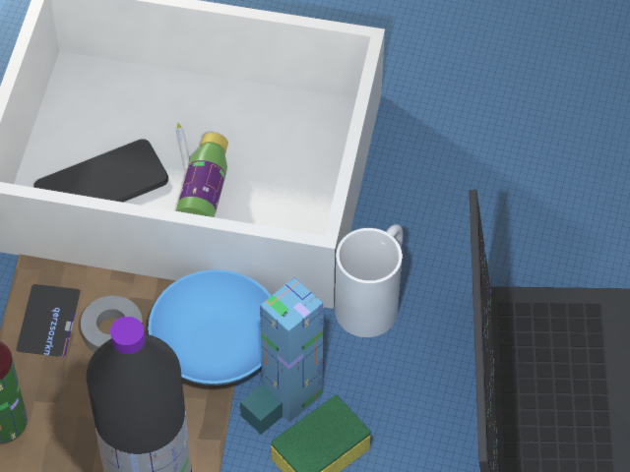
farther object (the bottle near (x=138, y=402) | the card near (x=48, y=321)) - The card.
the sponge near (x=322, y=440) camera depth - 1.97 m.
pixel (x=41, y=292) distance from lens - 2.11 m.
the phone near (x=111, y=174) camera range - 2.19 m.
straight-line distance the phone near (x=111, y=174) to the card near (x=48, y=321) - 0.20 m.
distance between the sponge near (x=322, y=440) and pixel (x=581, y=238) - 0.40 m.
